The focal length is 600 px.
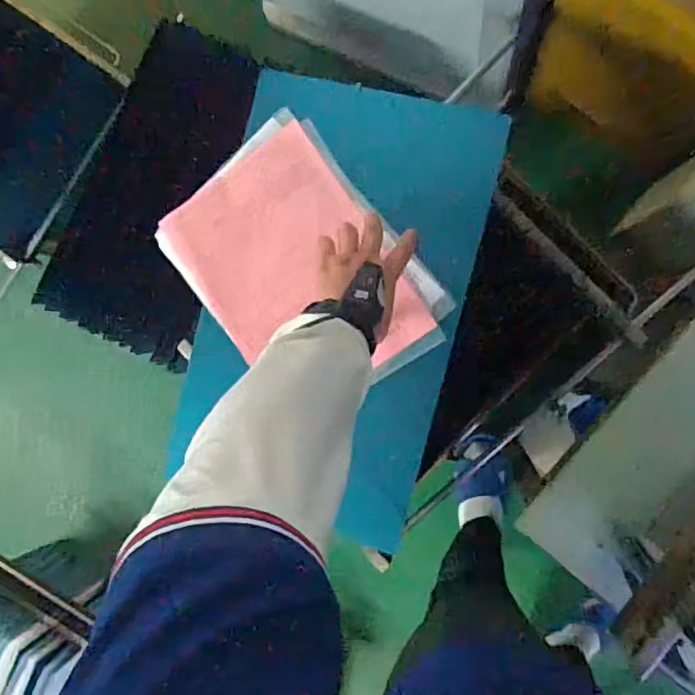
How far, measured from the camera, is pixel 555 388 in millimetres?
860

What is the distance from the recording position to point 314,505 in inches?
12.64

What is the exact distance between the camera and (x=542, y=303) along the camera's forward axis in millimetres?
862

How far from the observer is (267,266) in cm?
72.0

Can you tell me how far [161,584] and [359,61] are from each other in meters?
1.231

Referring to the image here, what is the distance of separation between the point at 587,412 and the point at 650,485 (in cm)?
12.1

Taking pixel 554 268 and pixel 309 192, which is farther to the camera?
pixel 554 268

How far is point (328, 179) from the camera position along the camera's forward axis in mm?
703

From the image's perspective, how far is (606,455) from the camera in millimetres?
825

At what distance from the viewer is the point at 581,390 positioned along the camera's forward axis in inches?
33.16

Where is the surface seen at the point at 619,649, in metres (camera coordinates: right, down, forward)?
(0.273, 0.304, 0.607)

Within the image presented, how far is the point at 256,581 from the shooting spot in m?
0.257

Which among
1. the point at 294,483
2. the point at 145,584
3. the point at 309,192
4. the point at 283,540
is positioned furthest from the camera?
the point at 309,192

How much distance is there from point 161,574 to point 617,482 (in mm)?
726

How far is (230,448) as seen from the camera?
0.328 m

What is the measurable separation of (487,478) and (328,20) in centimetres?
94.7

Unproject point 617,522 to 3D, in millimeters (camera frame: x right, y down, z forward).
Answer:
(361, 234, 808)

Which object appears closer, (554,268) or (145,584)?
(145,584)

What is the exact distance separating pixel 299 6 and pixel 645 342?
942 mm

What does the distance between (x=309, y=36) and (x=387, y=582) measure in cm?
108.3

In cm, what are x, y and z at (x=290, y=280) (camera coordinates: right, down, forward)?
(-6.8, -8.0, 71.8)

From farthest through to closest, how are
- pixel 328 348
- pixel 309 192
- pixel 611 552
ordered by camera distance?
1. pixel 611 552
2. pixel 309 192
3. pixel 328 348
